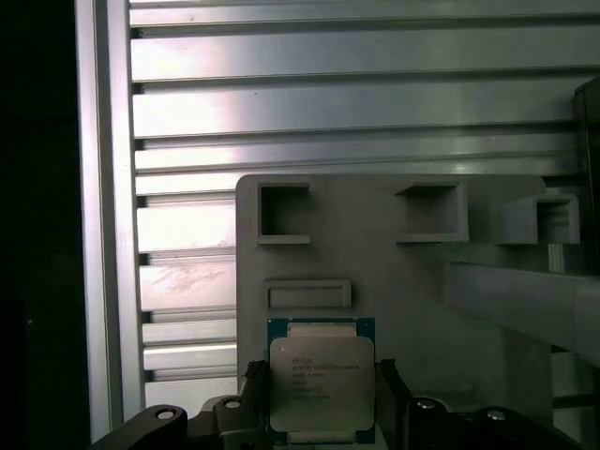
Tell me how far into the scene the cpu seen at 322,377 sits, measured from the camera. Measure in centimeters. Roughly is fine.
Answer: approx. 15 cm
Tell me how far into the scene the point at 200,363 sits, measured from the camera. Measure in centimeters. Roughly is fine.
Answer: approx. 25 cm
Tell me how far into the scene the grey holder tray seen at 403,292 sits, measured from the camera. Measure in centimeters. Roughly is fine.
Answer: approx. 25 cm
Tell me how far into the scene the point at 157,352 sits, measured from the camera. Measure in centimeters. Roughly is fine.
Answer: approx. 25 cm
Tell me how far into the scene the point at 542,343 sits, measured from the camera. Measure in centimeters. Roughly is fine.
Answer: approx. 26 cm
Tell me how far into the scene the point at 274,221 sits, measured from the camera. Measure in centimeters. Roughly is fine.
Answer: approx. 25 cm
